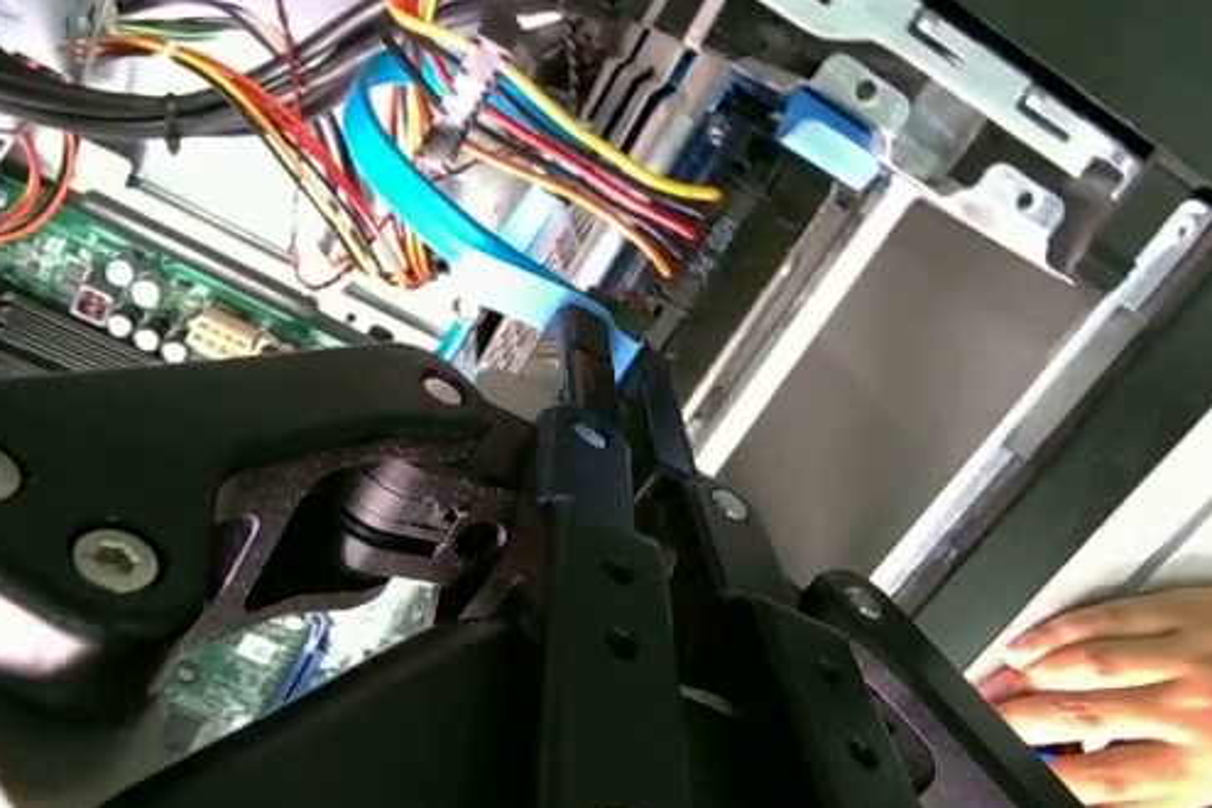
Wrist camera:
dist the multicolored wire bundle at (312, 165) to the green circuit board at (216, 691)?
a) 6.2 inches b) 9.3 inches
b) 9.3 inches
